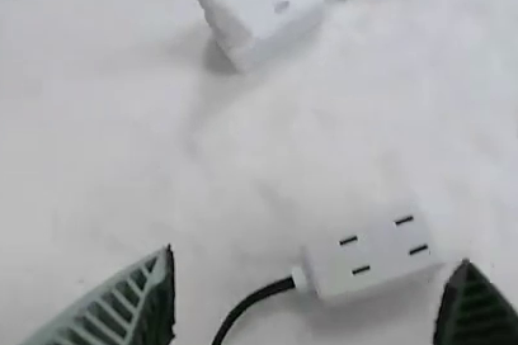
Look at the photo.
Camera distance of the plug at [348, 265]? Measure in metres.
about 0.229 m

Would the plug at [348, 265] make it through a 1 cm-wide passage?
no

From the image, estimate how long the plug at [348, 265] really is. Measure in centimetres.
about 5.5 cm

